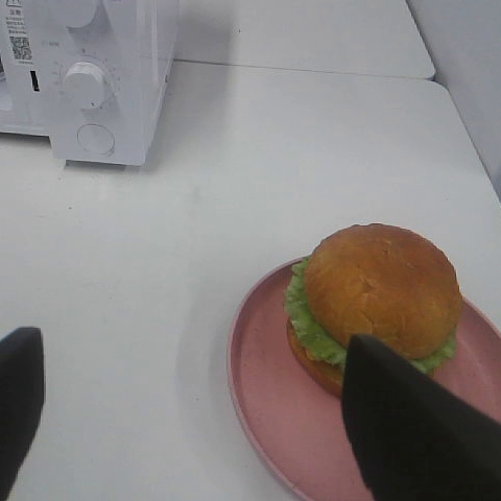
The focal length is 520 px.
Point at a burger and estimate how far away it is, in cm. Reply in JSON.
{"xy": [379, 281], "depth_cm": 31.3}
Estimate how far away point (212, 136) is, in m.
0.573
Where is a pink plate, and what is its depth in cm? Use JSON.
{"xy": [290, 418], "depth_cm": 35.3}
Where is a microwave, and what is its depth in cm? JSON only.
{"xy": [72, 72], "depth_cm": 43.2}
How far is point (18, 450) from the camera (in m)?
0.103
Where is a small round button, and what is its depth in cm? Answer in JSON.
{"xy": [96, 140], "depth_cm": 49.4}
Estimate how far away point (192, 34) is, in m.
0.725
